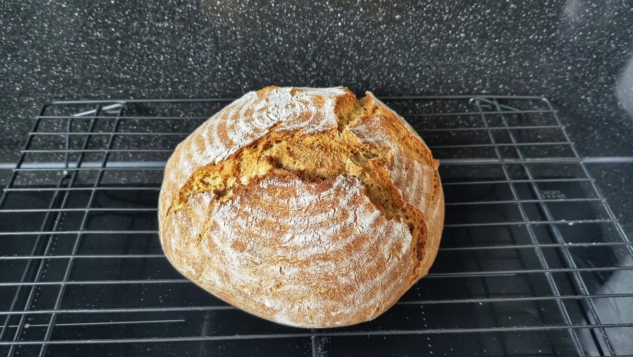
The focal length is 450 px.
Width across the golden brown crust @ (303, 206), please. Answer in cm. Return JSON.
Answer: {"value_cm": 21.5}
What is the depth value of the golden brown crust @ (303, 206)? Answer in cm. Return JSON.
Answer: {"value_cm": 32.6}
